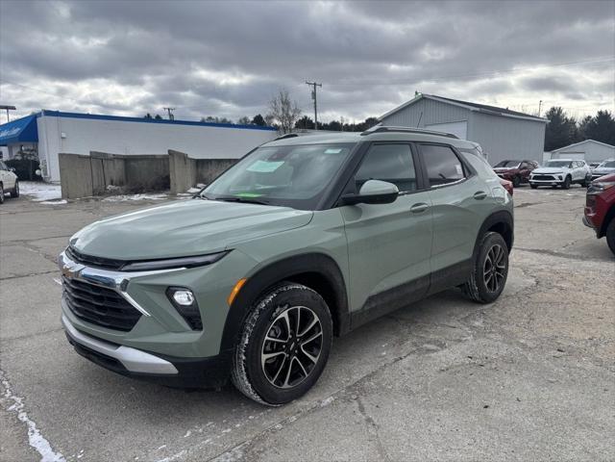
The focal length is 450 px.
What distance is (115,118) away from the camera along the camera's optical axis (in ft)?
100

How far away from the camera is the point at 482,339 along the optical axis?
13.6 ft

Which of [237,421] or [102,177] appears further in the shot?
[102,177]

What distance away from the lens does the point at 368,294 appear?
11.5 ft

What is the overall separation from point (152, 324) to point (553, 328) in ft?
12.3

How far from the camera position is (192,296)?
249 cm

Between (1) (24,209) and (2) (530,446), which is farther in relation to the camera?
(1) (24,209)

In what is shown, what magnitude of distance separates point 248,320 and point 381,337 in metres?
1.84

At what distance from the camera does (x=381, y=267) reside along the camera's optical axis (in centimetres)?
358

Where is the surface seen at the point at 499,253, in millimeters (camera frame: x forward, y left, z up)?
(5098, -2163, -255)

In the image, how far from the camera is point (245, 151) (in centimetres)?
3803

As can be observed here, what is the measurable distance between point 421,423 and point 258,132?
37778mm

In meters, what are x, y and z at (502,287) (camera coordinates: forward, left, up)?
(5.23, -2.25, -0.65)

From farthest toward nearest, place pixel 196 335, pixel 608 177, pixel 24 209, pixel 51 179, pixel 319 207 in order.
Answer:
pixel 51 179, pixel 24 209, pixel 608 177, pixel 319 207, pixel 196 335

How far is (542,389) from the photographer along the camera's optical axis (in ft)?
10.7

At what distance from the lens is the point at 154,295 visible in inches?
98.9

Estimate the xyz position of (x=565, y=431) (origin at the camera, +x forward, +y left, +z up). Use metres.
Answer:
(2.75, -1.57, -1.22)

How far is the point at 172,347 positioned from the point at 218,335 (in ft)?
0.85

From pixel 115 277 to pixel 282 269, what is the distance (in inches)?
38.1

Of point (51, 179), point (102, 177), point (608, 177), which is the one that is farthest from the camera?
point (51, 179)

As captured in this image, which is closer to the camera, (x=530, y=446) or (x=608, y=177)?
(x=530, y=446)

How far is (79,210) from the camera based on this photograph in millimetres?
15664

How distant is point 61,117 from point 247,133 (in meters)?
14.6
